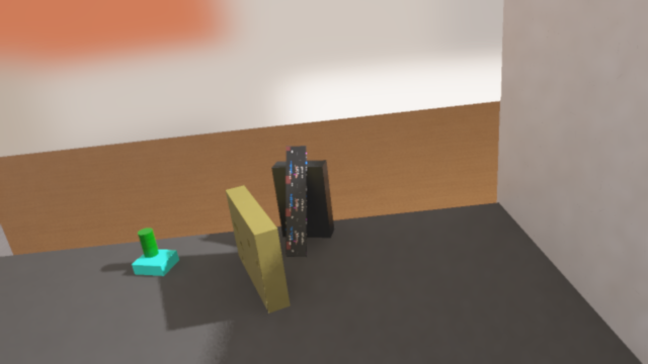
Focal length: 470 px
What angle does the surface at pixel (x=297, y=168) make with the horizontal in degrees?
Roughly 65°
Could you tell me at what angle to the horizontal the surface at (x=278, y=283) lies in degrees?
Roughly 90°
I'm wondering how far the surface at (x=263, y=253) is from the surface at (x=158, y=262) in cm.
Roughly 29.9 centimetres
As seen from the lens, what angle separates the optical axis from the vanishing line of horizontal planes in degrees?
Roughly 22°
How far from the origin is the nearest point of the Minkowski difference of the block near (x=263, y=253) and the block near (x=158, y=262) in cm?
Roughly 12.5 centimetres
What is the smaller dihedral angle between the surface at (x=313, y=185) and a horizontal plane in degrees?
Roughly 90°
